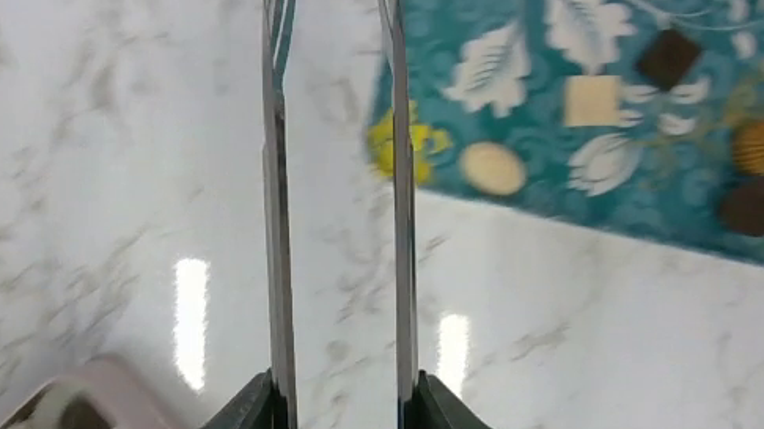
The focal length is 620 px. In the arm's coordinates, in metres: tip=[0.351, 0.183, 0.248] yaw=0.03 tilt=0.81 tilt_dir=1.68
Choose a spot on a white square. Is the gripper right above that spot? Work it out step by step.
White square: pixel (591, 96)
Where the gripper would land: (377, 314)
Gap right in the picture ≈ 0.121 m
Gap up in the picture ≈ 0.124 m
Picture right, in the arm's axes = (cos(yaw), sin(yaw)) = (cos(0.03), sin(0.03)) = (1.000, 0.030)
Picture up, in the arm's axes = (-sin(yaw), cos(yaw)) = (-0.030, 1.000)
Move = gap right · picture right + gap up · picture up = 0.121 · (1.000, 0.030) + 0.124 · (-0.030, 1.000) = (0.117, 0.128) m
Target = tip + move = (0.351, 0.183) + (0.117, 0.128) = (0.468, 0.311) m
Distance to move = √(0.117² + 0.128²) = 0.173 m
Lined up (within 0.02 m)? 0.173 ≥ 0.02, so no
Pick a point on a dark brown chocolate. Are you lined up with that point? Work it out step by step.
Dark brown chocolate: pixel (667, 58)
Where the gripper would land: (377, 314)
Gap right in the picture ≈ 0.162 m
Gap up in the picture ≈ 0.145 m
Picture right, in the arm's axes = (cos(yaw), sin(yaw)) = (cos(0.03), sin(0.03)) = (1.000, 0.030)
Picture up, in the arm's axes = (-sin(yaw), cos(yaw)) = (-0.030, 1.000)
Move = gap right · picture right + gap up · picture up = 0.162 · (1.000, 0.030) + 0.145 · (-0.030, 1.000) = (0.158, 0.150) m
Target = tip + move = (0.351, 0.183) + (0.158, 0.150) = (0.509, 0.333) m
Distance to move = √(0.158² + 0.150²) = 0.218 m
Lined up (within 0.02 m)? 0.218 ≥ 0.02, so no
